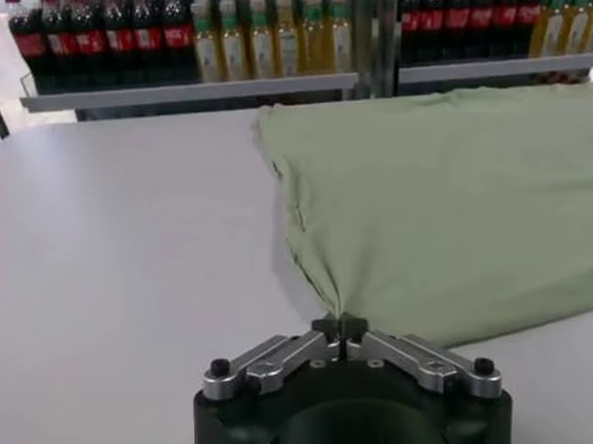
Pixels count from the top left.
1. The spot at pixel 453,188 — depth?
It's about 362 millimeters away.
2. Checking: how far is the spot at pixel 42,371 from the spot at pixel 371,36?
They're about 1009 millimeters apart.
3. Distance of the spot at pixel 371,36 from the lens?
Looks like 1003 millimeters.
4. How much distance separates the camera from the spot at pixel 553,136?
450 millimeters.
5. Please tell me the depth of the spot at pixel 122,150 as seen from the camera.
Somewhere near 500 millimeters.
